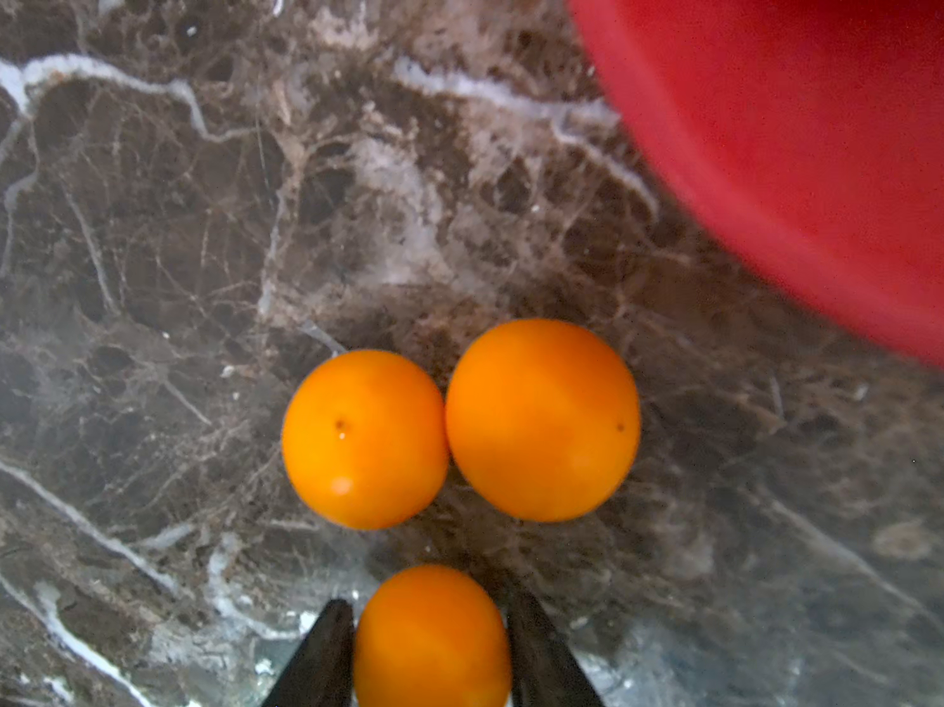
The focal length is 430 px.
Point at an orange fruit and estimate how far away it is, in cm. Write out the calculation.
Location: (430, 663)
Opposite edges: (354, 662), (510, 662)
Apparent size = 510 - 354 = 156 px
Real size: about 3.0 cm
Distance from the camera = focal length * real size / apparent size = 430 * 3.0 / 156 = 8.3 cm
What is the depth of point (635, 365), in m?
0.087
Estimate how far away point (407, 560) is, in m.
0.107
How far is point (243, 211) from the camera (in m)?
0.104
